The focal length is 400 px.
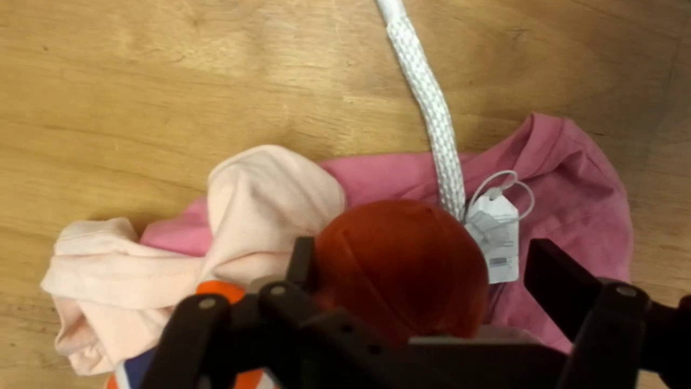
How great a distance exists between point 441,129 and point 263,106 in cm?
9.9

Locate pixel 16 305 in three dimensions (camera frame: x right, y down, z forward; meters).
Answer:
(-0.212, 0.070, 0.255)

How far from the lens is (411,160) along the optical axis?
0.716 ft

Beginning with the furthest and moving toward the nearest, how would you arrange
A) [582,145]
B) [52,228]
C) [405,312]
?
[52,228], [582,145], [405,312]

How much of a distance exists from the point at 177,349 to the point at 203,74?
17.2 cm

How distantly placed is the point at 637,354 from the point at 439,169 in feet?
0.444

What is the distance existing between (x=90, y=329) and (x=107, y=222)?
65mm

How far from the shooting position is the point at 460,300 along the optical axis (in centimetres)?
15.4

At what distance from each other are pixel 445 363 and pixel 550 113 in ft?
0.575

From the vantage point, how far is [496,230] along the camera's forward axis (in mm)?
207

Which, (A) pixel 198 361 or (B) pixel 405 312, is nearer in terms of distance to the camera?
(A) pixel 198 361

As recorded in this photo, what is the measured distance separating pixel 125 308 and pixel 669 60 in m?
0.314

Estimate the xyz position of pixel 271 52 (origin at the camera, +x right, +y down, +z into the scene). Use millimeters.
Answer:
(-41, -79, 218)

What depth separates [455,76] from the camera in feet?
0.705

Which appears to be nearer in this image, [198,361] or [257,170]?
[198,361]

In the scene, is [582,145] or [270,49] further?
[270,49]

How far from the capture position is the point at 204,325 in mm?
98

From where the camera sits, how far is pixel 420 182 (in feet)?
0.713

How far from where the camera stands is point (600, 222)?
20.7 cm

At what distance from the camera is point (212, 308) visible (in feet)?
0.342

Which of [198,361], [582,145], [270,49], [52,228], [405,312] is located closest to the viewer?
[198,361]

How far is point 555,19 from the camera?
0.209 m

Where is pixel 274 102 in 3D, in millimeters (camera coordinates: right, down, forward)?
(-41, -53, 222)
